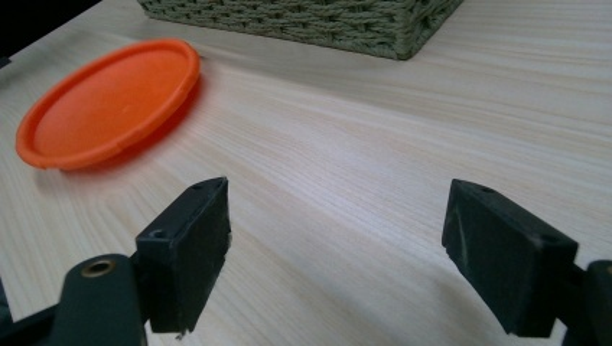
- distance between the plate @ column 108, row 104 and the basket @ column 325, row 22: 195 millimeters.
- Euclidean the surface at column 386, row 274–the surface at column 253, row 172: 92 millimeters.
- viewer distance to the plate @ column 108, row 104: 268 millimeters.
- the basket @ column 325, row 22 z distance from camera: 217 millimeters.
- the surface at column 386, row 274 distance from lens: 122 millimeters.
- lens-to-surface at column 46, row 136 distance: 247 millimeters.
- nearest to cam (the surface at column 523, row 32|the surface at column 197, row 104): The surface at column 523, row 32.
